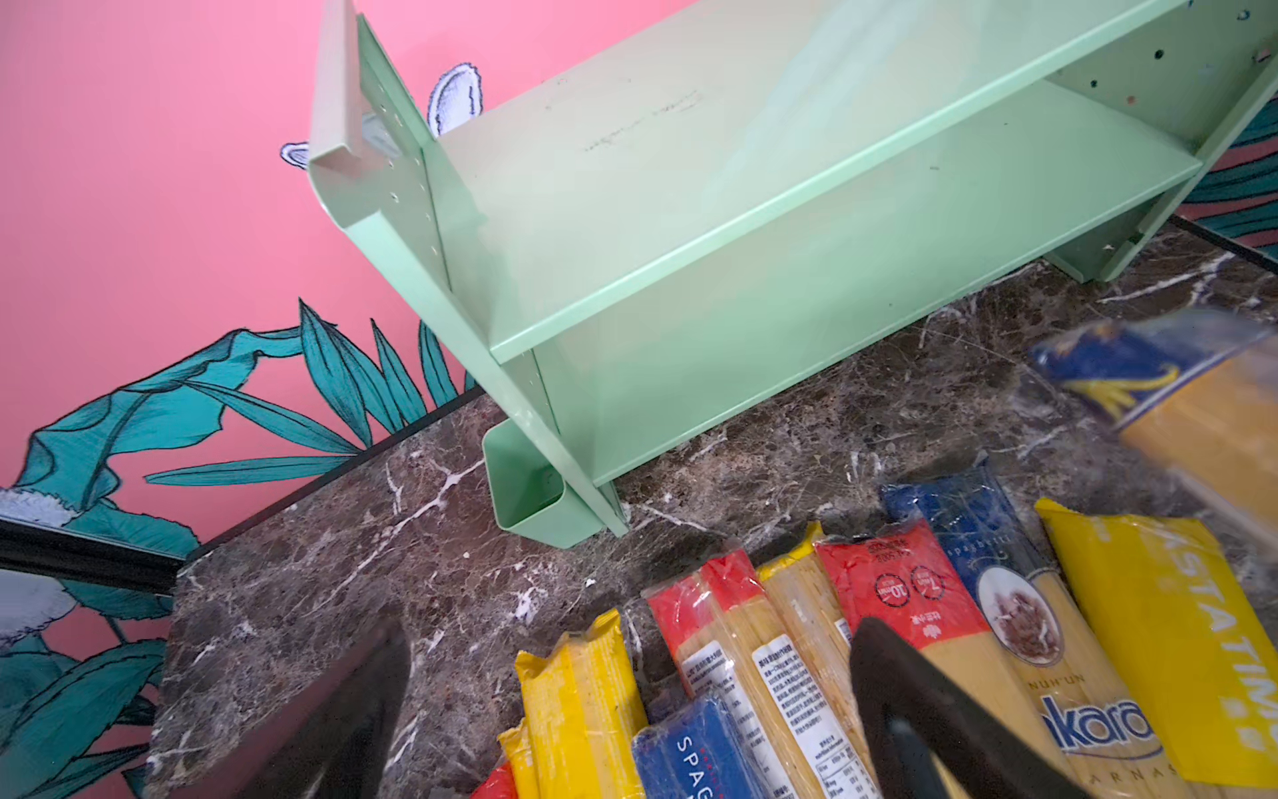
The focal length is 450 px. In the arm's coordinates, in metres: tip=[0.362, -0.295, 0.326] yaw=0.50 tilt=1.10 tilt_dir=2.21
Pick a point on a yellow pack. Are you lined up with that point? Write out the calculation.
Yellow pack: at (583, 708)
Going straight down, the gripper lands at: (715, 699)
Error right in the image: about -0.095 m
Error up in the image: about -0.003 m
Image right, in the arm's axes = (cos(yaw), sin(yaw)) = (cos(0.50), sin(0.50)) = (0.878, 0.479)
Image up, in the arm's axes = (-sin(yaw), cos(yaw)) = (-0.479, 0.878)
Move = error right * image right + error up * image up = -0.095 * (0.878, 0.479) + (-0.003) * (-0.479, 0.878) = (-0.082, -0.048) m
Target = tip + move = (0.362, -0.295) + (-0.082, -0.048) = (0.280, -0.343) m
Length of the move = sqrt((-0.082)^2 + (-0.048)^2) = 0.095 m
Lined up (within 0.02 m)? 0.095 >= 0.02, so no
